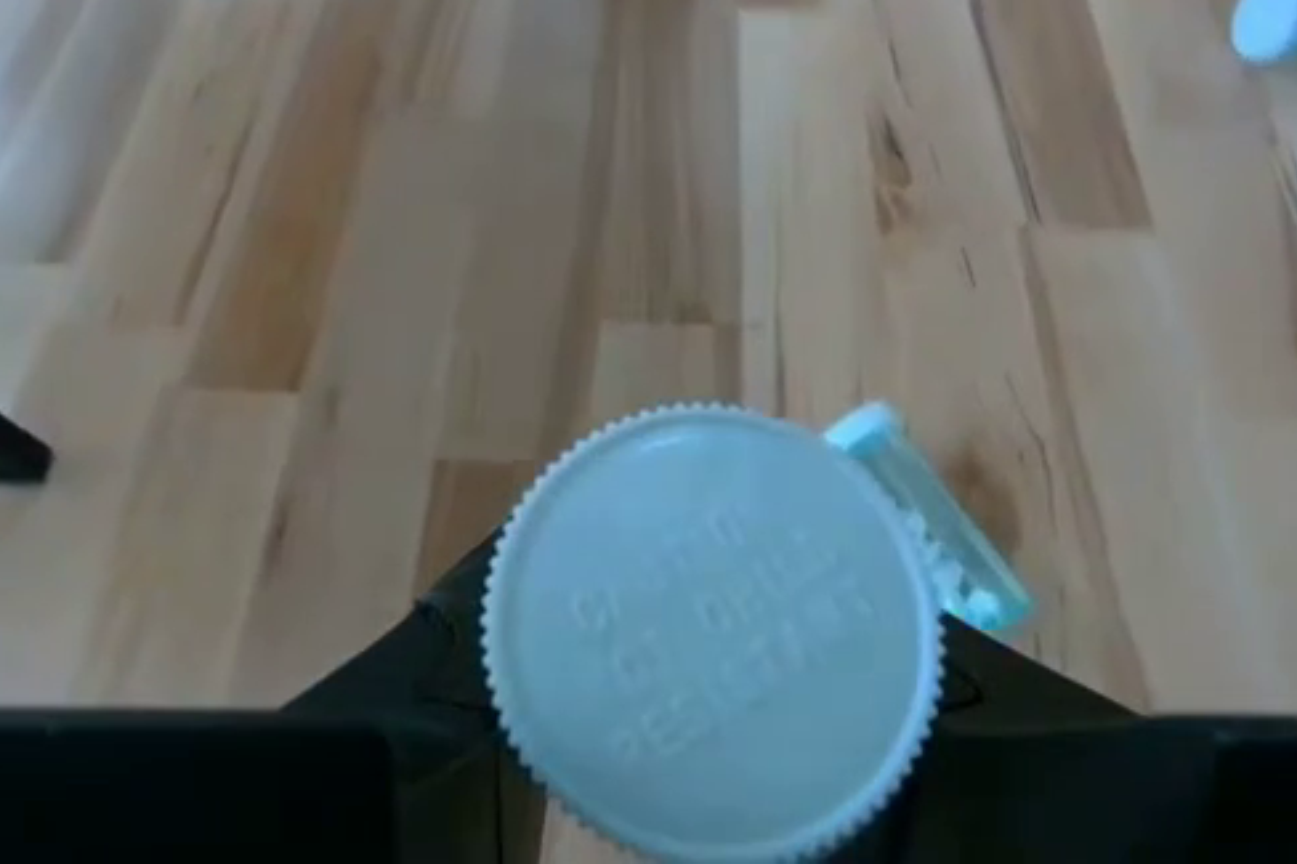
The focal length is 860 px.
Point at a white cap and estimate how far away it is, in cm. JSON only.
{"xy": [716, 636], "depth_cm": 6.0}
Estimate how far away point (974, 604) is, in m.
0.213
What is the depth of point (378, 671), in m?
0.063
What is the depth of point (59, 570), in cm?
23.6
